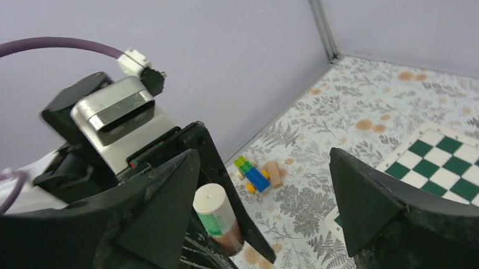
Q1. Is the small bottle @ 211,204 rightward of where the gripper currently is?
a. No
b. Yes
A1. a.

